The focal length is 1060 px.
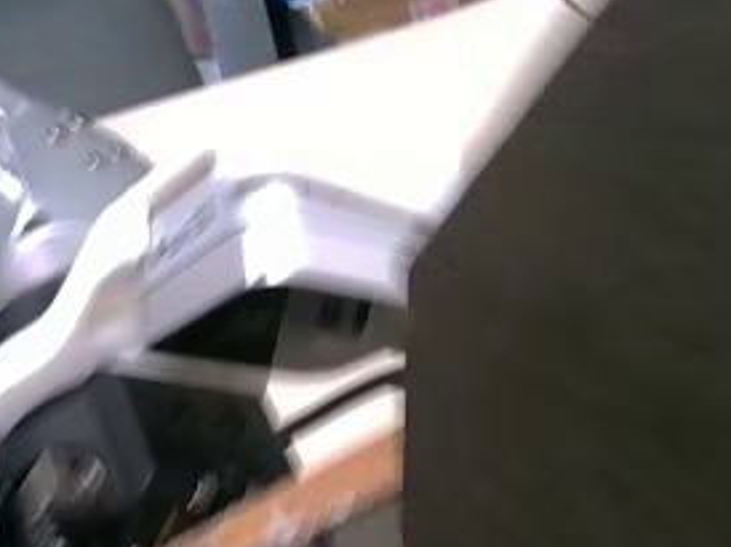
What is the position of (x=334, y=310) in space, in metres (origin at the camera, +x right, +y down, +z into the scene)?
(-0.005, 0.005, 0.152)

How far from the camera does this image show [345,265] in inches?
5.85

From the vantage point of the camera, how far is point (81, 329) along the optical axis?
0.16m

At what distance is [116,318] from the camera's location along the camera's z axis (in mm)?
159

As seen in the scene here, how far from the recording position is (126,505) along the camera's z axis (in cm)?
14.8

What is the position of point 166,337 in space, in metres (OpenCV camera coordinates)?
(-0.029, 0.009, 0.153)

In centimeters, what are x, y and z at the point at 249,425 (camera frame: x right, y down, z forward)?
(-1.8, 2.4, 16.2)

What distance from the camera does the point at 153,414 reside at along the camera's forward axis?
15.5cm

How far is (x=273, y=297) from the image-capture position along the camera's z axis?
5.80 inches

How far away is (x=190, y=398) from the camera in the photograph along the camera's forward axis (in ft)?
0.52

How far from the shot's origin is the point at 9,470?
0.15 meters

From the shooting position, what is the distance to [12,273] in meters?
0.21
